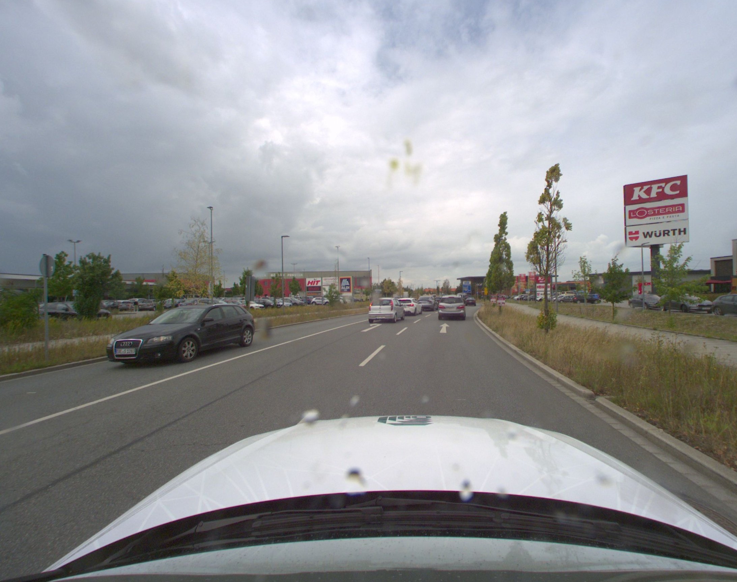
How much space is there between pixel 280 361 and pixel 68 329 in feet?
39.1

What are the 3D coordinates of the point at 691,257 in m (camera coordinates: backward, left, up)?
(-16.43, -17.92, 1.82)

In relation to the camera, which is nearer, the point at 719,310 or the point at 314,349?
the point at 314,349

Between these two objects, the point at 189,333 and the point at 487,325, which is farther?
the point at 487,325

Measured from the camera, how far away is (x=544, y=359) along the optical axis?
270 inches

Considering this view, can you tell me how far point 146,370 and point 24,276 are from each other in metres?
79.5

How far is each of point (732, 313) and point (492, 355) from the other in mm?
21523

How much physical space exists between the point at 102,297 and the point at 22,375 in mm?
19029

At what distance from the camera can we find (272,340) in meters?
12.8

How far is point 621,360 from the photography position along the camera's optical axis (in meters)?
6.30

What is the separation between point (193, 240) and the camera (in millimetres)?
23578

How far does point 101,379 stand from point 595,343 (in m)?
10.6

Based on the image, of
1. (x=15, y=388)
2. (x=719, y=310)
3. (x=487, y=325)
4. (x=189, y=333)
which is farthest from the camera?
(x=719, y=310)

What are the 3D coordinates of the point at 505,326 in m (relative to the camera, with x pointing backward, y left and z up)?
(-13.13, -5.75, -1.49)

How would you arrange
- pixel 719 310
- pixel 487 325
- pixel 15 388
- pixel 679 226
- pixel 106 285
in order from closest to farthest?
pixel 15 388
pixel 487 325
pixel 719 310
pixel 106 285
pixel 679 226

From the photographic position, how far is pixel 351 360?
7806mm

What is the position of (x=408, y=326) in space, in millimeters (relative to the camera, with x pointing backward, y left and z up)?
(-16548, -2088, -1793)

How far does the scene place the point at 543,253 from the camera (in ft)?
33.2

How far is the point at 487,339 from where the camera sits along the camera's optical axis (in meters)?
11.2

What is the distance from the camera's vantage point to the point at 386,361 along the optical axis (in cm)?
773

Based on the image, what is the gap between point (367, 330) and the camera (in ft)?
48.7

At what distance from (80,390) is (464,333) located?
11355mm
